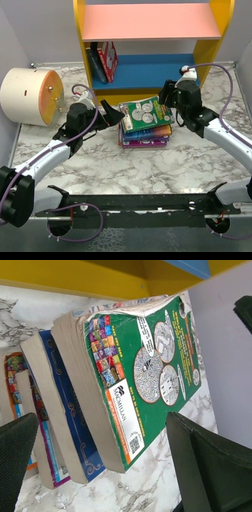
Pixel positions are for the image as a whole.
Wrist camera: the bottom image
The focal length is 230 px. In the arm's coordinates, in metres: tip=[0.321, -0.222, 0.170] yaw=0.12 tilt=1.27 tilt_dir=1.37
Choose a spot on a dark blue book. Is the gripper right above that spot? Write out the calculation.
Dark blue book: at (69, 417)
Where the gripper would land: (3, 430)
Gap right in the picture ≈ 0.019 m
Gap up in the picture ≈ 0.007 m
Picture right, in the arm's axes = (cos(yaw), sin(yaw)) = (cos(0.12), sin(0.12)) = (0.993, 0.120)
Picture up, in the arm's axes = (-sin(yaw), cos(yaw)) = (-0.120, 0.993)
Move = gap right × picture right + gap up × picture up = 0.019 × (0.993, 0.120) + 0.007 × (-0.120, 0.993) = (0.018, 0.009) m
Goal = tip + move = (0.321, -0.222) + (0.018, 0.009) = (0.339, -0.213) m
Distance to move = √(0.018² + 0.009²) = 0.02012 m
Lined up (within 0.02 m)? 0.02012 ≥ 0.02, so no
